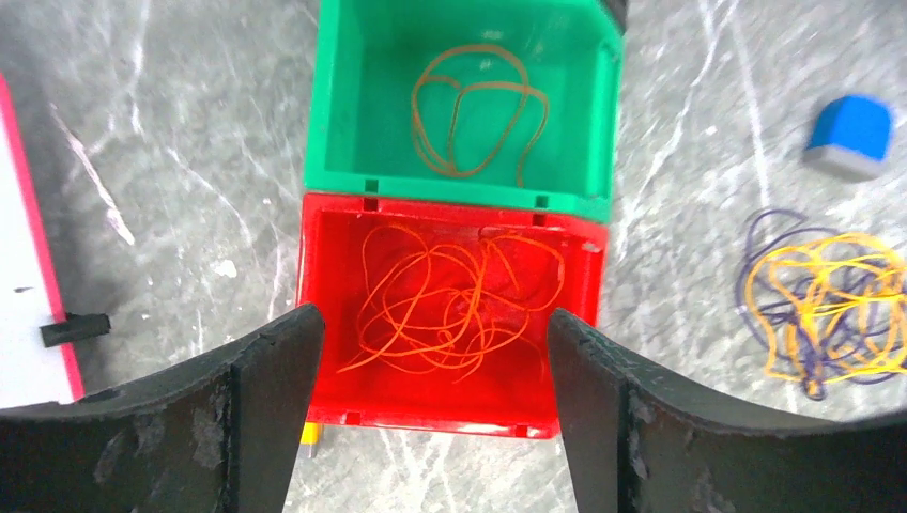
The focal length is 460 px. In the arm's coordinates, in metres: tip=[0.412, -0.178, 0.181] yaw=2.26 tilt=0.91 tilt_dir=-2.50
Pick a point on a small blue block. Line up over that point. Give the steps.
Small blue block: at (851, 133)
Going straight down, the gripper lands at: (429, 290)
Gap right in the picture ≈ 0.288 m
Gap up in the picture ≈ 0.110 m
Picture right, in the arm's axes = (cos(yaw), sin(yaw)) = (cos(2.26), sin(2.26)) = (-0.636, 0.772)
Picture up, in the arm's axes = (-sin(yaw), cos(yaw)) = (-0.772, -0.636)
Move = gap right * picture right + gap up * picture up = 0.288 * (-0.636, 0.772) + 0.110 * (-0.772, -0.636) = (-0.268, 0.152) m
New position = tip + move = (0.412, -0.178) + (-0.268, 0.152) = (0.144, -0.026) m
Distance to move = sqrt((-0.268)^2 + 0.152^2) = 0.308 m
Already lined up (within 0.02 m)? 0.308 >= 0.02, so no
